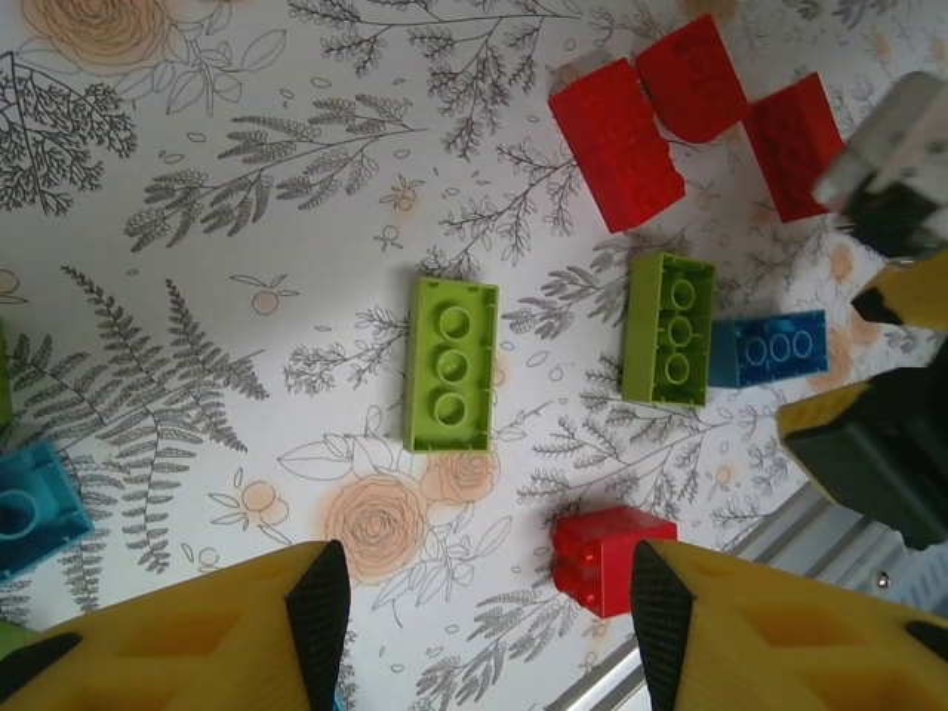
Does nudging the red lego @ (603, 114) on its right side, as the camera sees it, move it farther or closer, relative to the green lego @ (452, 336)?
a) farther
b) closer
b)
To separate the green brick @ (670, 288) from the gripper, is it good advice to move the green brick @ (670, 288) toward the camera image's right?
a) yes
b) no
a)
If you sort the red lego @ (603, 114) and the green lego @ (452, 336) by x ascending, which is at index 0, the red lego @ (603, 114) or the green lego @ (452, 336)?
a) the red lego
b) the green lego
b)
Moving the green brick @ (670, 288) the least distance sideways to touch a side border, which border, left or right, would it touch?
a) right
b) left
a)
